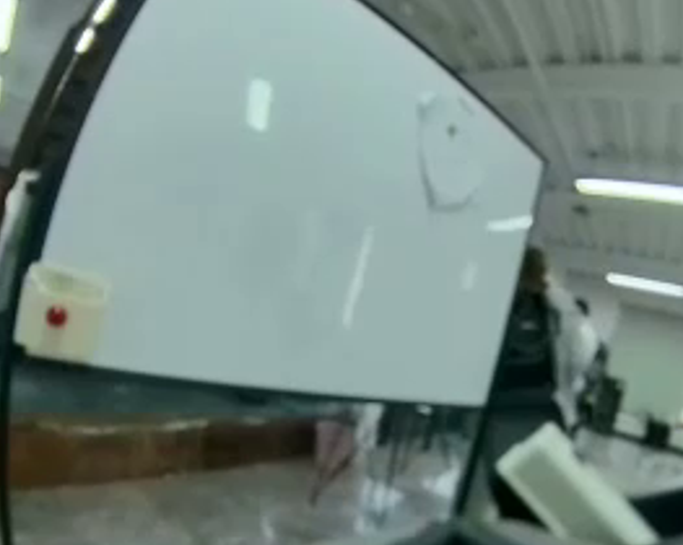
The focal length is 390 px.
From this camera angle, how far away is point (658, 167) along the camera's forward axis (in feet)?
8.901

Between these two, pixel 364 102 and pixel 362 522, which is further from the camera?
pixel 362 522

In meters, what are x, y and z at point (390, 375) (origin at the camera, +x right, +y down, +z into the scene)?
(0.120, 0.261, 0.974)

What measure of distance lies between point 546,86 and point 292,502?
3008 millimetres

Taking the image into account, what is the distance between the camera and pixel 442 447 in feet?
10.412

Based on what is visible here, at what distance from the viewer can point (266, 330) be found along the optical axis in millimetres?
815

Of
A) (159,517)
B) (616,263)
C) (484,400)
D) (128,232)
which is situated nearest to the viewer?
(128,232)

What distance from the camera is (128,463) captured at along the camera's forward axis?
1733mm

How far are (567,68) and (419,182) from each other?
2.084m

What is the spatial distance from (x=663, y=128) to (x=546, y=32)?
3.995 ft

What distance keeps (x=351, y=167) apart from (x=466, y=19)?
208.9cm

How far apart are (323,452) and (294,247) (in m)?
1.852

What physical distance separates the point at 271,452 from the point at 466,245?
1.839 meters

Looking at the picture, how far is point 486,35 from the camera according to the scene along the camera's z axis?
2325 mm

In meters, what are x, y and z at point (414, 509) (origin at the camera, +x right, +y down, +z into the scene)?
(0.372, 1.398, 2.026)

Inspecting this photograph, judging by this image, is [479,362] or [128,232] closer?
[128,232]

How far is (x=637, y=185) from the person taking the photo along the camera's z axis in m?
2.538

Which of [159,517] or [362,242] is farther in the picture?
[159,517]

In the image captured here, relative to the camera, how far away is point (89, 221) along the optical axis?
0.657 meters

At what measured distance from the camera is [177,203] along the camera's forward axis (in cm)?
72.5

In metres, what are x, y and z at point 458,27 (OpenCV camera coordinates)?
(0.685, -1.657, 2.360)

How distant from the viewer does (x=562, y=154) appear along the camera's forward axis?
3277 millimetres

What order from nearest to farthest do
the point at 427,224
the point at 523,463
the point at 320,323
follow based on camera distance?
the point at 523,463
the point at 320,323
the point at 427,224
